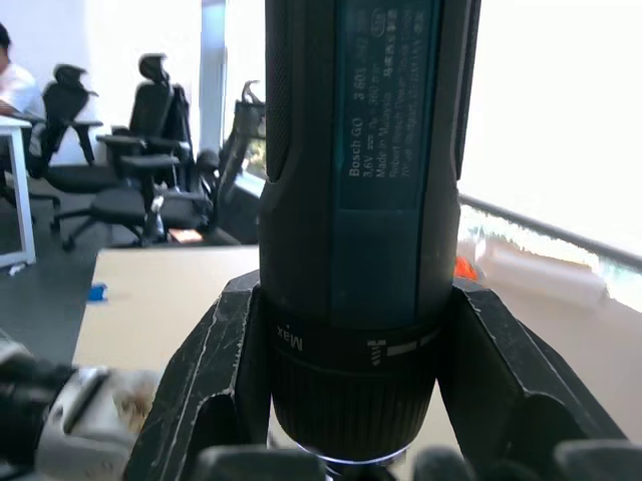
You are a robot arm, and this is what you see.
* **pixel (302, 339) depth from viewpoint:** 7.2 cm
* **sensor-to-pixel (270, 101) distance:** 6.7 cm
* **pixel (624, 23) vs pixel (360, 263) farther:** Pixel (624, 23)
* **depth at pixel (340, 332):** 6.9 cm
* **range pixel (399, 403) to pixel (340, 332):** 2.1 cm
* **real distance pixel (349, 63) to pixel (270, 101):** 1.6 cm
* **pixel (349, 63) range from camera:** 5.8 cm
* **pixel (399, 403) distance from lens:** 7.7 cm
